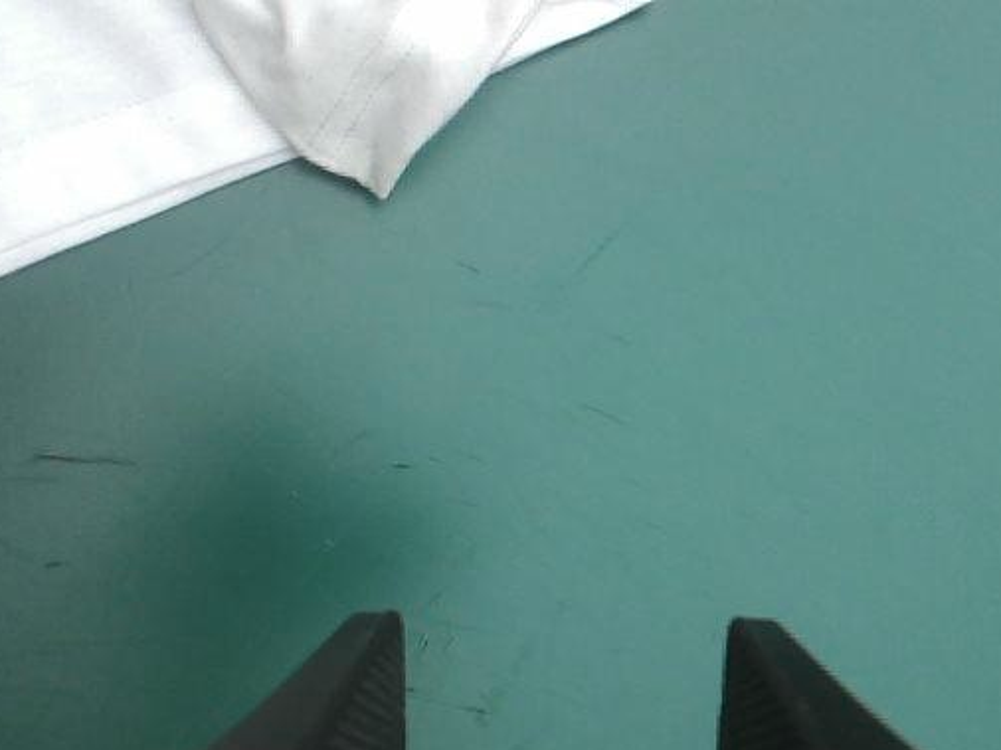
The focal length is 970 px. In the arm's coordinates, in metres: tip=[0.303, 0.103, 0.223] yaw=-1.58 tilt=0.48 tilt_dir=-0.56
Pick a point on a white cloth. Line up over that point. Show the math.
White cloth: pixel (78, 117)
Going straight down, the gripper lands at: (415, 570)
Gap right in the picture ≈ -0.083 m
Gap up in the picture ≈ 0.109 m
Picture right, in the arm's axes = (cos(yaw), sin(yaw)) = (cos(-1.58), sin(-1.58)) = (-0.009, -1.000)
Picture up, in the arm's axes = (-sin(yaw), cos(yaw)) = (1.000, -0.009)
Move = gap right × picture right + gap up × picture up = -0.083 × (-0.009, -1.000) + 0.109 × (1.000, -0.009) = (0.110, 0.082) m
Goal = tip + move = (0.303, 0.103) + (0.110, 0.082) = (0.413, 0.185) m
Length of the move = √(0.110² + 0.082²) = 0.137 m
Lined up before the move (within 0.02 m)? 0.137 ≥ 0.02, so no
